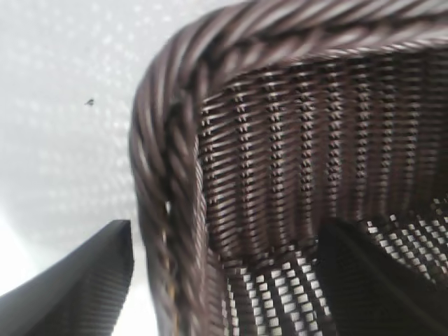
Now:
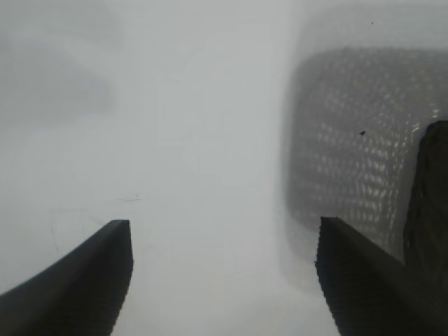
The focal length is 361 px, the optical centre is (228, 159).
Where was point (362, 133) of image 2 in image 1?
[92, 103]
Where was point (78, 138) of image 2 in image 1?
out of view
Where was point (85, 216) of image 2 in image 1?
out of view
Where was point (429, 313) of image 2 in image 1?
on the gripper
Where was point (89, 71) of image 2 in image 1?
out of view
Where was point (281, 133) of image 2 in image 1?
out of view
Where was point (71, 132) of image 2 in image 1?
out of view
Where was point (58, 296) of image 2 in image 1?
on the gripper
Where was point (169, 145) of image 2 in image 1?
out of view
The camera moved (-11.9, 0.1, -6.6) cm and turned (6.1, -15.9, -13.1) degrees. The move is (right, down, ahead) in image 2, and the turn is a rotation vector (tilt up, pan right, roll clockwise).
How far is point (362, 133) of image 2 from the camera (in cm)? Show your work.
Match in image 1: (92, 103)
Lens distortion: small
With the camera's turn undone = (92, 103) rotated by (-6.1, 15.9, 13.1) degrees = (209, 128)
Shift in x = 209 - 362 = -153 px
Pixels from centre = 209 - 228 = -19 px
Depth = (focal length × move right - pixels from centre × move ahead) / shift = (361 × (-11.9) - (-19) × (-6.6)) / (-153) = (-4295.9 - 125.4) / (-153) = -4421.3 / (-153) = 28.9 cm
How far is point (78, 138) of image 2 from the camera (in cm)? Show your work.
Match in image 1: out of view, so can't triangulate
Depth ≈ 28.7 cm
